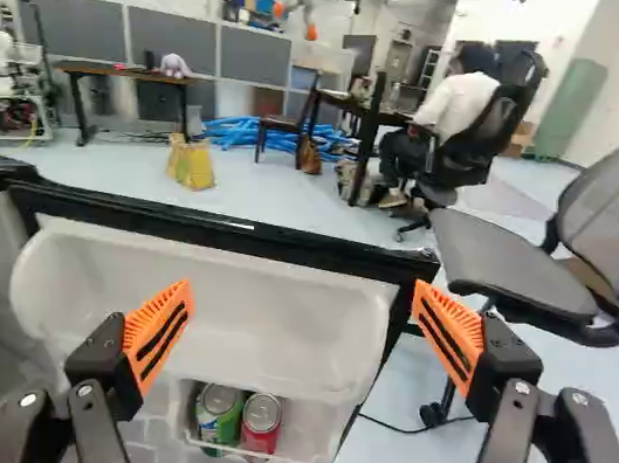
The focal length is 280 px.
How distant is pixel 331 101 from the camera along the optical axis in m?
2.580

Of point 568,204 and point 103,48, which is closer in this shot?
point 568,204

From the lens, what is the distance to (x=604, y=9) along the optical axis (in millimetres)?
4149

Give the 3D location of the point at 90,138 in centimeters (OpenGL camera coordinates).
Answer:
(-220.5, 93.5, -271.8)

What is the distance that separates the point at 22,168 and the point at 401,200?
92.05 inches

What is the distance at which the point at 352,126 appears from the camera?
397.3 centimetres

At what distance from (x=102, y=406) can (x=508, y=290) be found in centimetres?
87.4

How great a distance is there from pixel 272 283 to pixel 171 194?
201.7cm

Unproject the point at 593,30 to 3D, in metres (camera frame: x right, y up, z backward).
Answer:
(4.514, 3.186, -4.291)

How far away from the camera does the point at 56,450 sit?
101 mm

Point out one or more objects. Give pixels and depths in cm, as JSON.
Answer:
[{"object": "fridge door", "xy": [210, 228], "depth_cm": 28.2}]

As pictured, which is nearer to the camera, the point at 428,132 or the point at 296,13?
the point at 428,132

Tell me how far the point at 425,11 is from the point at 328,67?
466.1 centimetres

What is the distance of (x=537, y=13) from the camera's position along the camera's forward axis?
15.523ft

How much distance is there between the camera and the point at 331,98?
8.440ft

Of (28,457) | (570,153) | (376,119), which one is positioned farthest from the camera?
(570,153)

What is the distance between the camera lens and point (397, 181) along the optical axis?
87.90 inches

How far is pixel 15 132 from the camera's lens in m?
2.218
